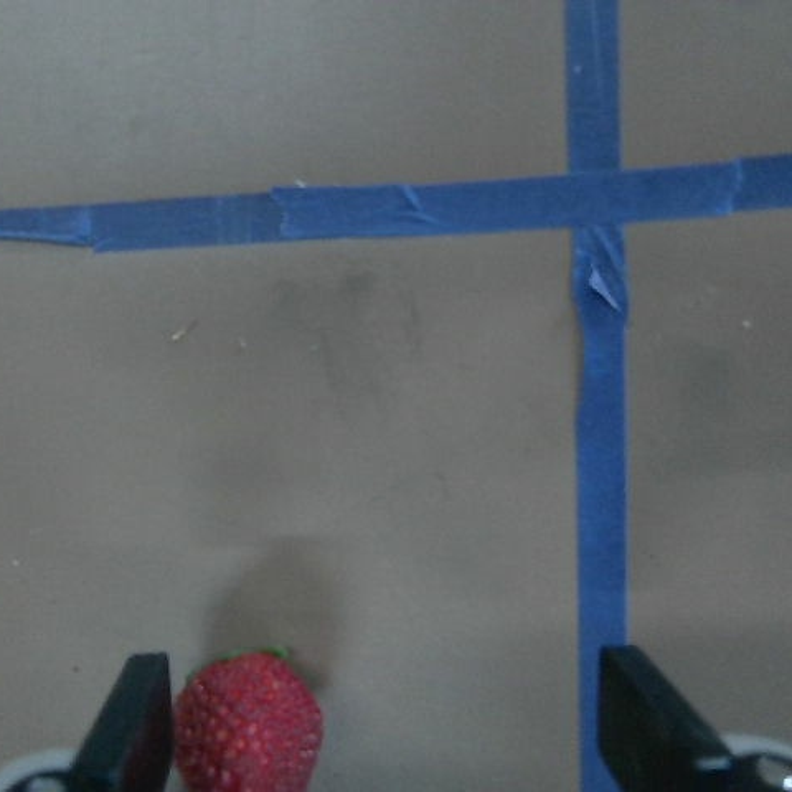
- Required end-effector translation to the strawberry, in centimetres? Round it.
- left 3 cm / down 0 cm / back 1 cm
